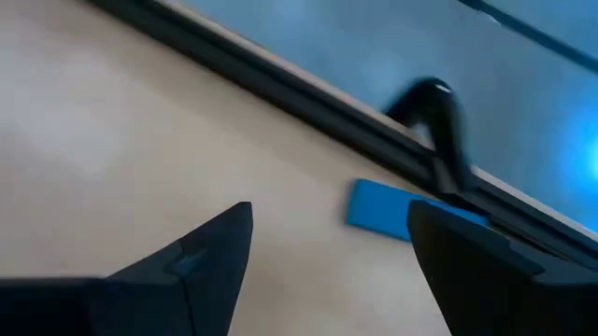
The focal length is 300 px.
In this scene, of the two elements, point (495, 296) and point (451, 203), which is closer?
point (495, 296)

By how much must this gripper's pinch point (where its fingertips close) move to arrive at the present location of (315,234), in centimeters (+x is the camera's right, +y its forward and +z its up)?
(0.1, 9.6, -2.8)

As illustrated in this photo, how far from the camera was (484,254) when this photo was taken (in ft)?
0.222

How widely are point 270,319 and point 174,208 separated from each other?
3.72 inches

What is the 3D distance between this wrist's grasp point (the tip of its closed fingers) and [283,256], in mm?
101

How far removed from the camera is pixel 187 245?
7.1 cm

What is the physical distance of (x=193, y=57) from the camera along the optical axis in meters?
0.224

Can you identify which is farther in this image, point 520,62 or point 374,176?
point 520,62

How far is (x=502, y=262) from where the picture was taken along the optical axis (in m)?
0.063

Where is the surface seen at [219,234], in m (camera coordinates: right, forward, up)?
(-0.020, 0.076, -0.017)

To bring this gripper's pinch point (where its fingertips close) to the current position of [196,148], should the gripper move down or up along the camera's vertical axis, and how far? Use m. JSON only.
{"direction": "up", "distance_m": 0.031}

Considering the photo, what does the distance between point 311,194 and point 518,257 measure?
152mm

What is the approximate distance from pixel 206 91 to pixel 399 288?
194mm

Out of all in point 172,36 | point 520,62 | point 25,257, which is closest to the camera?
point 25,257

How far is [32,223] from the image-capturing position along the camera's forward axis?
18.5 cm

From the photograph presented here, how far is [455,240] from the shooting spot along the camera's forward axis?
7.7cm

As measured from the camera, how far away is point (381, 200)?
0.672 feet

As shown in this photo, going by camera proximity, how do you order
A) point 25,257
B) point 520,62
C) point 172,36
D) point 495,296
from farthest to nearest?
1. point 520,62
2. point 172,36
3. point 25,257
4. point 495,296

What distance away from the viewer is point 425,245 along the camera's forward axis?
92 millimetres

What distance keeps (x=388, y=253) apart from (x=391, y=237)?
11mm

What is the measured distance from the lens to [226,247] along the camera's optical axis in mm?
79

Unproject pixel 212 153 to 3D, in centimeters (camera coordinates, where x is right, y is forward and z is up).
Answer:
(-6.0, 21.0, 0.9)

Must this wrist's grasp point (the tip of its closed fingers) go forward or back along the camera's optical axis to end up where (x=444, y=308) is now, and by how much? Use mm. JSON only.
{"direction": "back", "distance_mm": 25}

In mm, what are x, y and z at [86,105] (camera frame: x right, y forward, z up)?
(-147, 207, 42)

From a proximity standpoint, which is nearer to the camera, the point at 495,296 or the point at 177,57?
the point at 495,296

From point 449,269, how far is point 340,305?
0.133 m

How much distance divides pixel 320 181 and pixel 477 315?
14.9 centimetres
